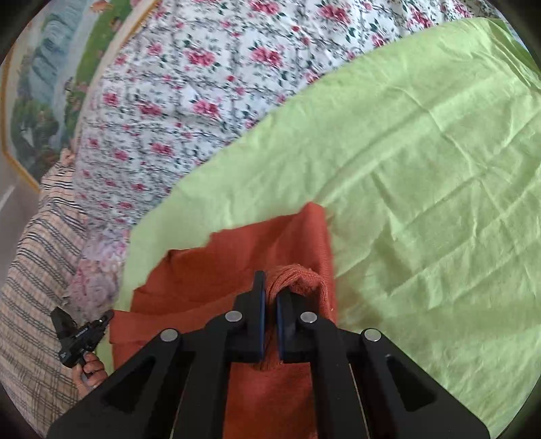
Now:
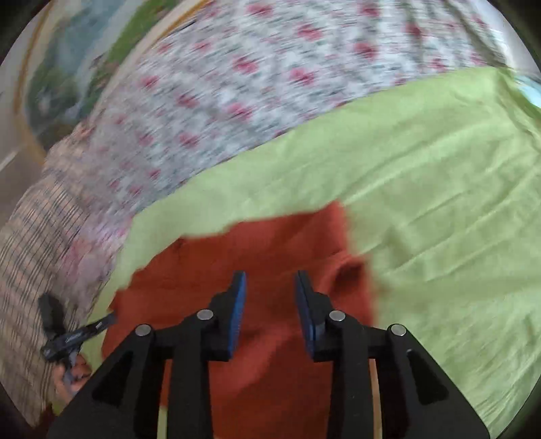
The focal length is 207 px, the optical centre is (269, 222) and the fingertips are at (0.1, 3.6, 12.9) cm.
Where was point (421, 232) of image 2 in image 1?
[424, 237]
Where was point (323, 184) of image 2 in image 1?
[304, 176]
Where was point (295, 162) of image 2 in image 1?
[273, 152]
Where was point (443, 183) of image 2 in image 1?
[450, 164]
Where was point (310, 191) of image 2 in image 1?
[291, 187]
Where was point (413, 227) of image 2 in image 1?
[414, 230]
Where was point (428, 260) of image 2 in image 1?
[432, 279]
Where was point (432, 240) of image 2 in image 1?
[439, 248]
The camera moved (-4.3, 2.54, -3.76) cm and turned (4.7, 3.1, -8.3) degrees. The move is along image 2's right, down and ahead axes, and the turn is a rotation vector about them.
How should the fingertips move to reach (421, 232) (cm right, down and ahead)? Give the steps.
Match in image 1: (424, 237)
Lens distortion: too large to triangulate
Depth ≈ 15.7 cm
Right of the camera ≈ 14.2 cm
Down from the camera ≈ 0.9 cm
Offset = (right, down, depth) − fingertips = (14.2, 0.9, 15.7) − (0.1, 3.6, 12.9) = (14.1, -2.7, 2.8) cm
Between the fingers? no
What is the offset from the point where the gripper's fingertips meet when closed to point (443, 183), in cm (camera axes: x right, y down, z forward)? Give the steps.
Match in image 1: (450, 164)
Lens distortion: too large to triangulate
Depth ≈ 16.6 cm
Right of the camera ≈ 19.2 cm
Down from the camera ≈ -4.3 cm
Offset = (right, down, depth) − fingertips = (19.2, -4.3, 16.6) − (0.1, 3.6, 12.9) = (19.1, -7.9, 3.7) cm
Between the fingers? no
